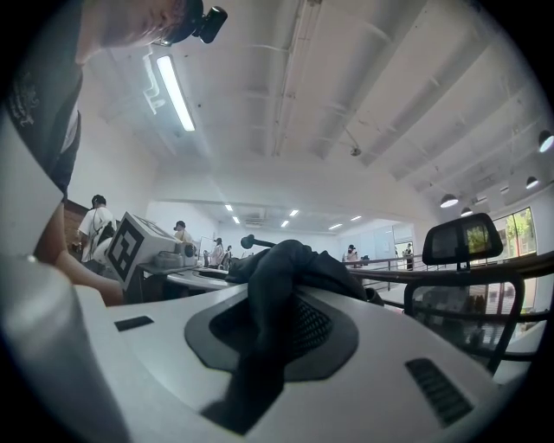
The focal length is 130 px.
Q1. What depth does the camera see point (215,117) at?
a. 4 ft
b. 7 ft
A1. b

Q2. Point (320,127): less than 4.2 ft from camera?
a. Yes
b. No
A2. b

Q3. Along the viewing direction, how far away is point (246,145)?
a. 9 ft
b. 6 ft
c. 14 ft
d. 4 ft
A3. a

Q4. How far is it from point (263,190) over to point (217,137)?
a. 3 ft
b. 2 ft
c. 5 ft
d. 8 ft
A4. c

Q5. How far from point (246,145) is point (321,141)?
a. 3 ft
b. 6 ft
A5. b

Q6. What depth would a depth sensor at the camera report for point (389,197)?
a. 5 ft
b. 12 ft
A6. b

